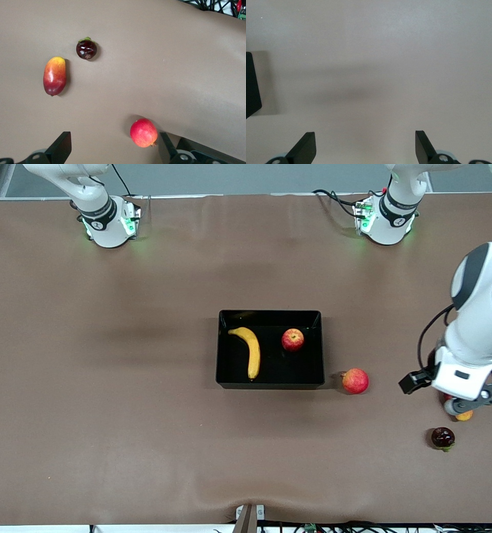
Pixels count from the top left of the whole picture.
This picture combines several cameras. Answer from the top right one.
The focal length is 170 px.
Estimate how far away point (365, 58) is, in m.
0.617
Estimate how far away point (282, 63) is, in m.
0.633
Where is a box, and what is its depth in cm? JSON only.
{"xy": [246, 85], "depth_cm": 57.2}
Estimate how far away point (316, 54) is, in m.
0.621
